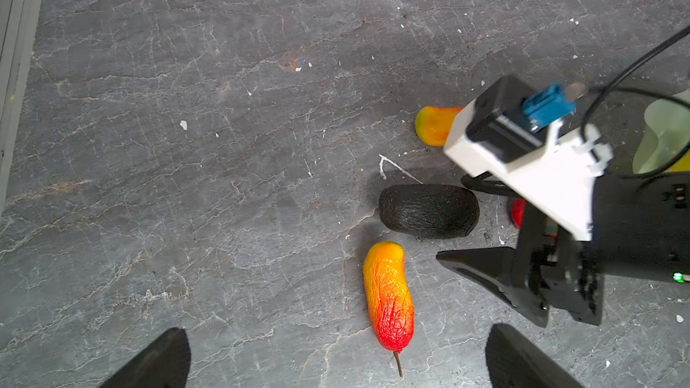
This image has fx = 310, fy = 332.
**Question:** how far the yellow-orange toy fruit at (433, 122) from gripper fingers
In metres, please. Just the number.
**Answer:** 0.240

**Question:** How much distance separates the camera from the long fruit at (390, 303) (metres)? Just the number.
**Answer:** 0.250

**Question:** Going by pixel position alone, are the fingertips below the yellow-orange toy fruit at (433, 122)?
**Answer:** yes

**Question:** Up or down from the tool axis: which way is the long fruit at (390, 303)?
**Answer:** down

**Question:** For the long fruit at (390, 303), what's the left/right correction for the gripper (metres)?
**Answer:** right by 0.042

